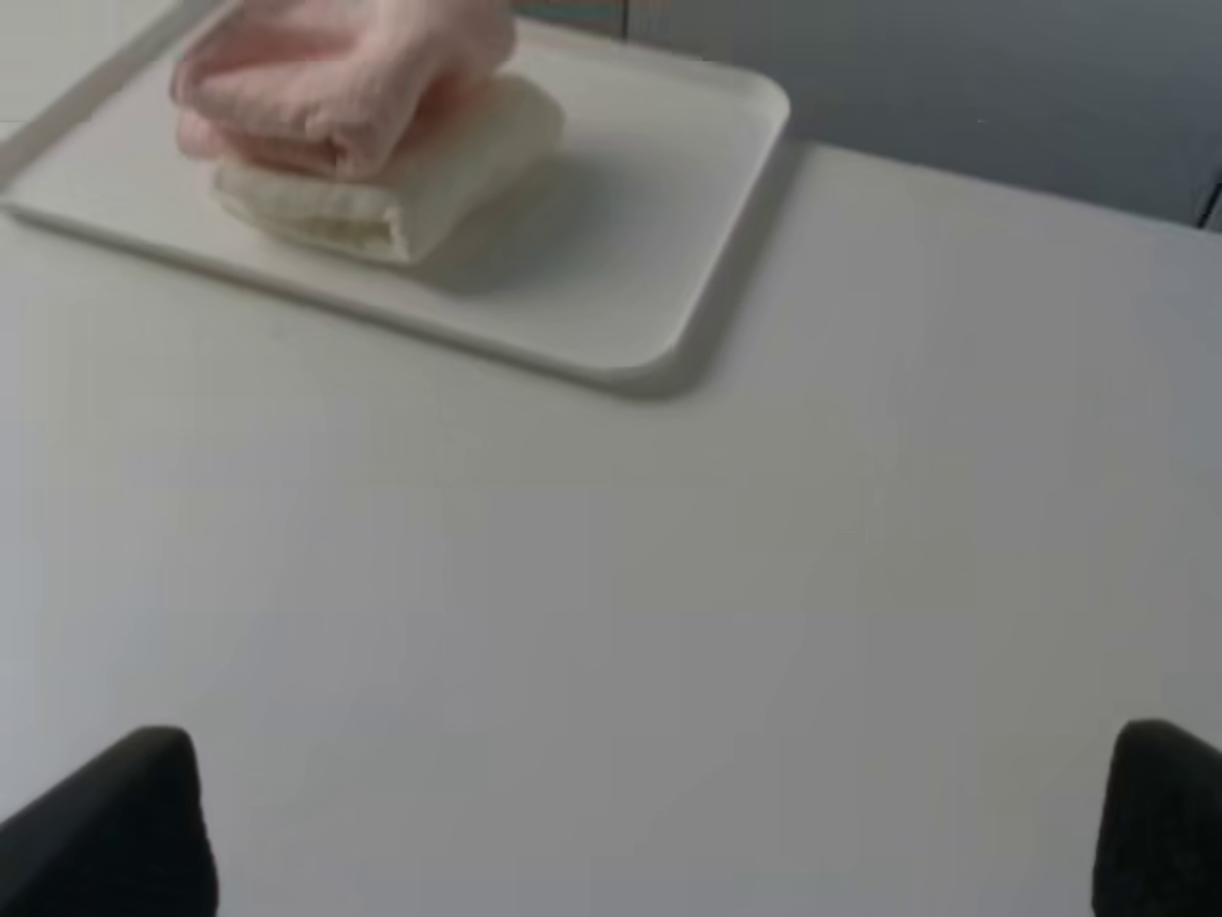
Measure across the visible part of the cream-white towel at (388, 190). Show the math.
Real size ≈ 16.0 cm
Edge pixels: (263, 229), (557, 140)
Apparent size = √((557 − 263)² + (229 − 140)²) = 307 px
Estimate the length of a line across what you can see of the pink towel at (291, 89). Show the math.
Real size ≈ 13.6 cm
Edge pixels: (172, 89), (468, 89)
Apparent size = 468 − 172 = 296 px
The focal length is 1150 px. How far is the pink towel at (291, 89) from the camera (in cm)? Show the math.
Depth = focal length × real size ÷ apparent size = 1150 × 13.6 ÷ 296 = 52.8 cm
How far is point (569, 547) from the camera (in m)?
0.45
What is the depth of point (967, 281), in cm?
57.0
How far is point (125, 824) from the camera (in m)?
0.10
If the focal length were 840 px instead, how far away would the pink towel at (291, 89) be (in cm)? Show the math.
Depth = focal length × real size ÷ apparent size = 840 × 13.6 ÷ 296 = 38.6 cm
